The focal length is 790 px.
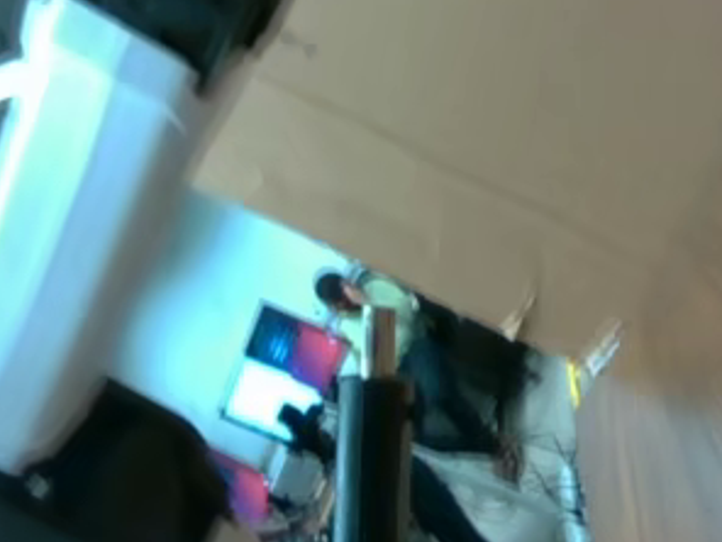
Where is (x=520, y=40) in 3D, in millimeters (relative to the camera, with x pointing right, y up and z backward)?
(168, 241, -826)

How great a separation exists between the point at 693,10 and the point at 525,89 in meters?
0.182

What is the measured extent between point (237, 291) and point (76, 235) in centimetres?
314.2

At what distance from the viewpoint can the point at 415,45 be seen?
851 mm

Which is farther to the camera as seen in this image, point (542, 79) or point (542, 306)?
point (542, 306)

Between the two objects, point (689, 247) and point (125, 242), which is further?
point (689, 247)

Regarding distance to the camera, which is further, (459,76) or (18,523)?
(459,76)

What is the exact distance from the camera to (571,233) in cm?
90.2

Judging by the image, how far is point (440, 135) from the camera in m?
0.888

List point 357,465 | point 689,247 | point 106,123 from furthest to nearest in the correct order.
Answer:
point 689,247, point 106,123, point 357,465

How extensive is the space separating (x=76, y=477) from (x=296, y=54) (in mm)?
651

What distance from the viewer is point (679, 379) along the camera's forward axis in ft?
2.371

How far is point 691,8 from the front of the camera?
30.71 inches

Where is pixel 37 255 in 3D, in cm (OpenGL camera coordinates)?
(-11.2, 0.5, -27.9)

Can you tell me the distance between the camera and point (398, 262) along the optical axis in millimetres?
961

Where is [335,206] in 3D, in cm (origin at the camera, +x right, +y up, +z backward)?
(-2.9, 7.7, -95.0)

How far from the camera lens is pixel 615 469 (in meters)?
0.773

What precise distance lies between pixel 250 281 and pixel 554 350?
2506 millimetres

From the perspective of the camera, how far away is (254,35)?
244 mm

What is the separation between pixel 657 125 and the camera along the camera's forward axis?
0.834 meters

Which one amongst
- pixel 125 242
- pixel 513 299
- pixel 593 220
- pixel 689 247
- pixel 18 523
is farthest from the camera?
pixel 513 299

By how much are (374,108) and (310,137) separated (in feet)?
0.273

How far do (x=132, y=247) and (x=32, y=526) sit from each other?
0.119 meters
